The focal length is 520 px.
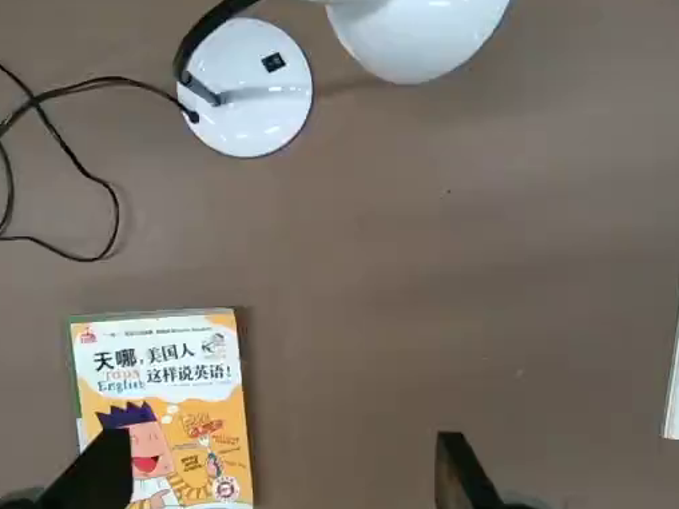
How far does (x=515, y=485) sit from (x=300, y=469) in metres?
0.25

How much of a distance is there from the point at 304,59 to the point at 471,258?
278mm

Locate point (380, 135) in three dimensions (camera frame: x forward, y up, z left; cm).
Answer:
(56.1, 12.7, -4.3)

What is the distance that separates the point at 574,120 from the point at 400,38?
1.219ft

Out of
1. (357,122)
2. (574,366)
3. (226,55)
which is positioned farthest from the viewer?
(574,366)

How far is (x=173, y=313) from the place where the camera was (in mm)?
543

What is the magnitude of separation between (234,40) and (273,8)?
0.06 meters

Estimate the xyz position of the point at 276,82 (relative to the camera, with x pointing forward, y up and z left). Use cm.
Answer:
(53.4, 17.7, 6.6)

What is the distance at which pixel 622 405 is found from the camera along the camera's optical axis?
0.61m

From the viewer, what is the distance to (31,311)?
1.783 feet

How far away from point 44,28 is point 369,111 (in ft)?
1.14

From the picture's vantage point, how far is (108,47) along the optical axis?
53.0 cm

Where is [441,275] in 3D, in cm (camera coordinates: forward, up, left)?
(58.0, -2.4, -11.2)

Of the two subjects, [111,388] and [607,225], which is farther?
[607,225]

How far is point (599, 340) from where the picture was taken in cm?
60.2

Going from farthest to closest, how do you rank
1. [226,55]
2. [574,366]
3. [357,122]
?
[574,366] > [357,122] > [226,55]

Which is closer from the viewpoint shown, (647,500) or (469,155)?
(469,155)

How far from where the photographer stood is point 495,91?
0.57 metres

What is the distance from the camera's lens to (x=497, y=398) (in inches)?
23.51

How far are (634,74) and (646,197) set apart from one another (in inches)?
5.28

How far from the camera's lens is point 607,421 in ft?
2.00

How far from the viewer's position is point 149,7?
531 millimetres

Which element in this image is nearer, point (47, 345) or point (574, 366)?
point (47, 345)
